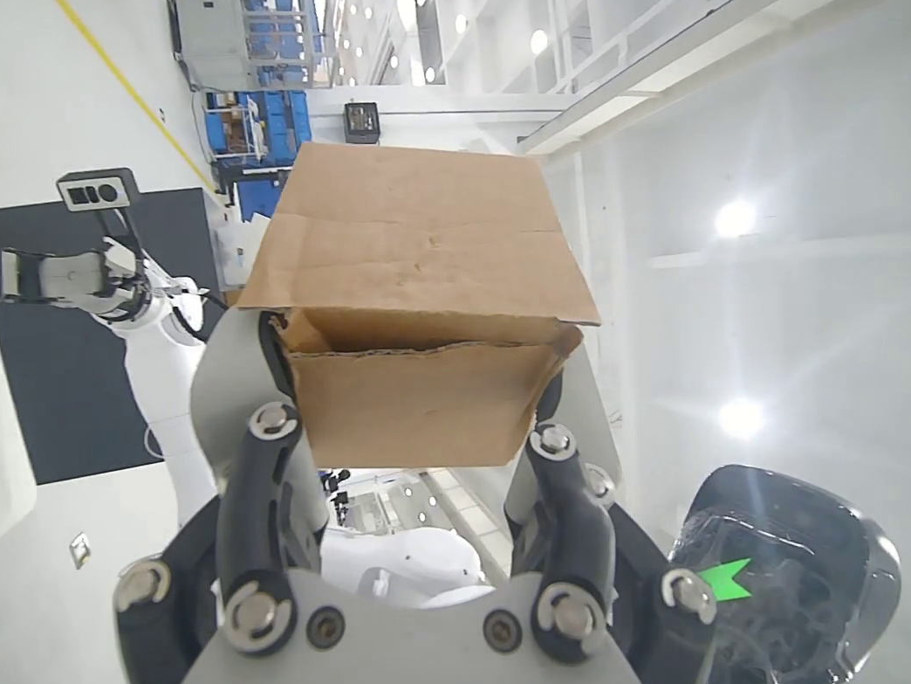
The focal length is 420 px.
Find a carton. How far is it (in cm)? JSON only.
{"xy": [411, 324], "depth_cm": 9.9}
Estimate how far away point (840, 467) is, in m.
4.210
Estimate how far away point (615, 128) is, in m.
6.199
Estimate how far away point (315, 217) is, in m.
0.115
